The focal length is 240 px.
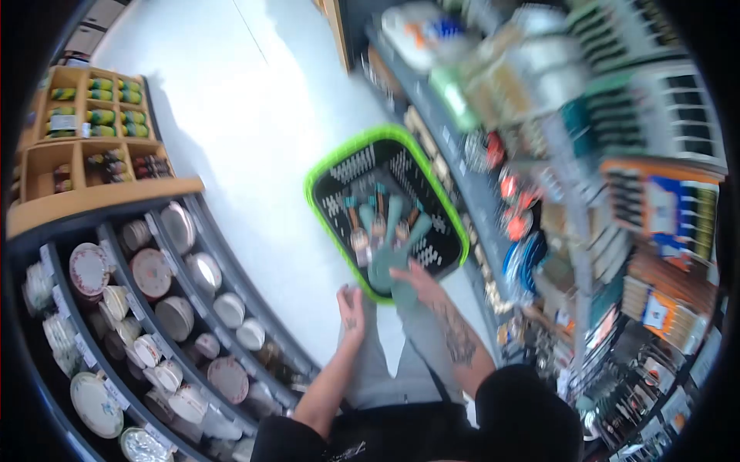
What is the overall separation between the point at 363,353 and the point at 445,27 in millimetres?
1076

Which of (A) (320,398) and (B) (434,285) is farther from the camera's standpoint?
(B) (434,285)

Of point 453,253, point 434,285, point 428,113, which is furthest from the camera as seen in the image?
point 453,253

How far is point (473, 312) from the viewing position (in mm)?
1232

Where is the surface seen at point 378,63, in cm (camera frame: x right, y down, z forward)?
(2.6, -61.9, 69.7)

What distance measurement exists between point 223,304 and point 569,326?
4.602 ft

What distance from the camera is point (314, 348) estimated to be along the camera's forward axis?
49.01 inches

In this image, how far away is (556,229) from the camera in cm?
59.8

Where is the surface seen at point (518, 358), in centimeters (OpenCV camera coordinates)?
(95.0, 80.0, 117.3)

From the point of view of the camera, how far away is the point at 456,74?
588 mm

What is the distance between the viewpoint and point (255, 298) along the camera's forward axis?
111.5 cm

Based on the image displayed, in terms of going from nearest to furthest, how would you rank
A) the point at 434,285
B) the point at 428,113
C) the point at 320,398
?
1. the point at 320,398
2. the point at 434,285
3. the point at 428,113

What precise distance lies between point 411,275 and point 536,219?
0.476 metres

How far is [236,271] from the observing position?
3.563 ft

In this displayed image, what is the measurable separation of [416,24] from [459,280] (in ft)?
3.874

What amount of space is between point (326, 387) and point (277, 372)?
2.854 feet

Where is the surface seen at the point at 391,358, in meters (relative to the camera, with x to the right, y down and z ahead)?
(0.101, 0.626, 1.095)

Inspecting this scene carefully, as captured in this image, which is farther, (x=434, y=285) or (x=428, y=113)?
(x=428, y=113)

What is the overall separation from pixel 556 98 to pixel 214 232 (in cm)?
137.5

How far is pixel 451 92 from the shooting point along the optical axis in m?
0.606

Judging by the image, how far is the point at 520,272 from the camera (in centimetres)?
76.0

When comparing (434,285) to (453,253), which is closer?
(434,285)

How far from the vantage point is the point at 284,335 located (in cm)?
115.6
